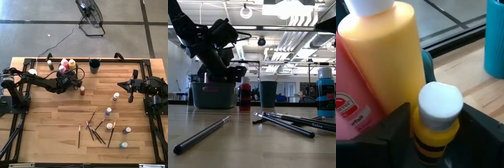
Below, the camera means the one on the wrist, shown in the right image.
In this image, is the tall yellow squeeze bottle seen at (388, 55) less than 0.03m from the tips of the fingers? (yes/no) No.
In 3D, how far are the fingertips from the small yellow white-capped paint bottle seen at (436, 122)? 28mm.
